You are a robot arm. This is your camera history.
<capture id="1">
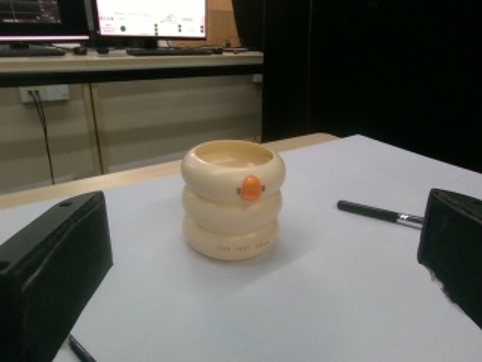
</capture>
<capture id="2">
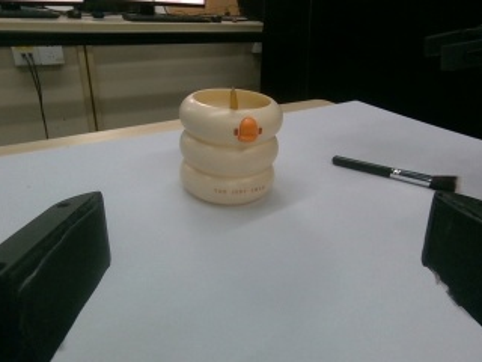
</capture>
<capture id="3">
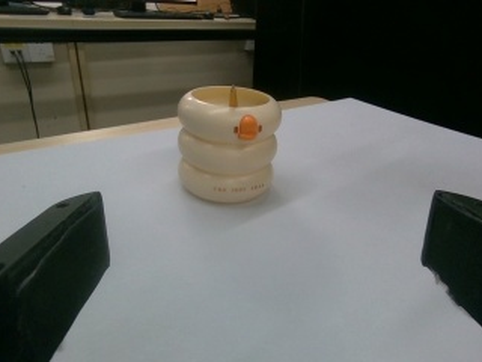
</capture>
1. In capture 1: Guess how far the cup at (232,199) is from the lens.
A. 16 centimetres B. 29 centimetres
B
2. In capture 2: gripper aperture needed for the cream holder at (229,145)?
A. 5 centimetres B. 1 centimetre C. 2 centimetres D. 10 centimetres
D
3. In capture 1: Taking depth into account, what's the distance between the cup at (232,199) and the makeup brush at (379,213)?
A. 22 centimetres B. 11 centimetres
A
